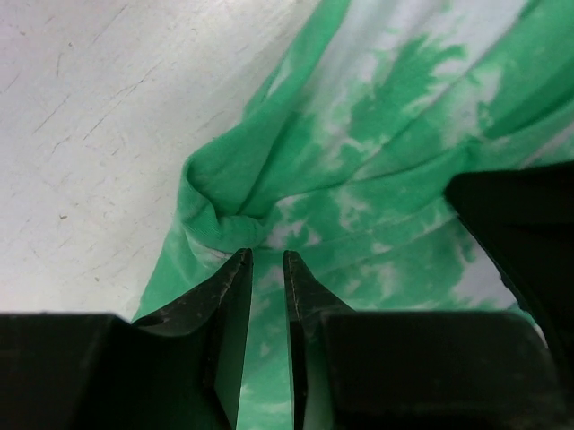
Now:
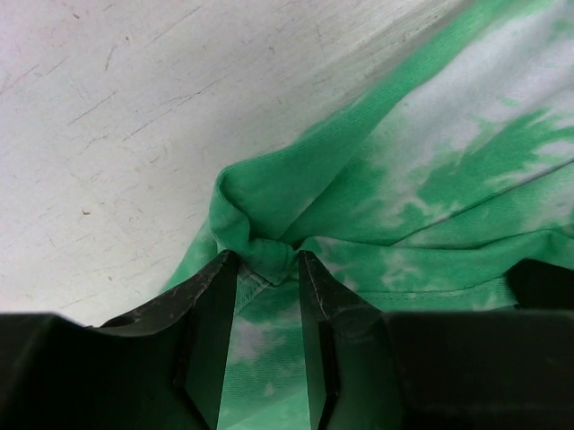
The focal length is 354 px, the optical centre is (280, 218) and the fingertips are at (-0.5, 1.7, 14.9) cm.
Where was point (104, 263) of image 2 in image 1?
[89, 265]
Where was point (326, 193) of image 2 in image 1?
[275, 150]
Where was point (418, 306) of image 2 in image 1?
[377, 240]
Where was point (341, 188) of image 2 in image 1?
[285, 141]
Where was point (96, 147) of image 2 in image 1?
[61, 150]
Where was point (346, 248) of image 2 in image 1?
[302, 201]
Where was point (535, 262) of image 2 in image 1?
[465, 174]
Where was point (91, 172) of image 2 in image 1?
[60, 175]
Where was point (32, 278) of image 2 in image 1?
[25, 295]
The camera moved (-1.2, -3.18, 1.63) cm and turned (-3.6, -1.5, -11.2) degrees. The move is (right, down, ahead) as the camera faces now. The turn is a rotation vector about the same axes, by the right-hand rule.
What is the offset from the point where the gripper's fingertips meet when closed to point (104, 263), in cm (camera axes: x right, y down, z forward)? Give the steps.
Match in image 1: (89, 265)
Lens distortion: small
Without the rotation = (89, 265) rotated by (3.6, 1.5, 11.2) degrees = (98, 206)
Parallax in y = 206 - 263 = -57 px
Pixels from centre = 206 - 218 = -12 px
Depth = (focal length × move down - pixels from centre × move ahead) / parallax = (354 × (-3.18) - (-12) × 1.63) / (-57) = (-1125.72 - (-19.56)) / (-57) = -1106.16 / (-57) = 19.4 cm
Right of the camera = (x - centre x) × depth / focal length = (104 - 280) × 19.4 / 354 = -9.6 cm
Down from the camera = (y - centre y) × depth / focal length = (263 - 218) × 19.4 / 354 = 2.5 cm
From the fingertips = (right, down, depth) - fingertips = (-9.6, 2.5, 19.4) - (-0.5, 1.7, 14.9) = (-9.1, 0.8, 4.5) cm
Would closing now pinch that exact spot? no
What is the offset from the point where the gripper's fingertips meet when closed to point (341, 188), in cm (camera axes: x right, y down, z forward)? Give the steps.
Match in image 1: (285, 141)
Lens distortion: small
Without the rotation = (285, 141) rotated by (3.6, 1.5, 11.2) degrees = (312, 121)
Parallax in y = 121 - 188 = -67 px
Pixels from centre = 121 - 218 = -97 px
Depth = (focal length × move down - pixels from centre × move ahead) / parallax = (354 × (-3.18) - (-97) × 1.63) / (-67) = (-1125.72 - (-158.11)) / (-67) = -967.61 / (-67) = 14.4 cm
Right of the camera = (x - centre x) × depth / focal length = (341 - 280) × 14.4 / 354 = 2.5 cm
Down from the camera = (y - centre y) × depth / focal length = (188 - 218) × 14.4 / 354 = -1.2 cm
From the fingertips = (right, down, depth) - fingertips = (2.5, -1.2, 14.4) - (-0.5, 1.7, 14.9) = (3.0, -2.9, -0.5) cm
Would closing now pinch that exact spot? no
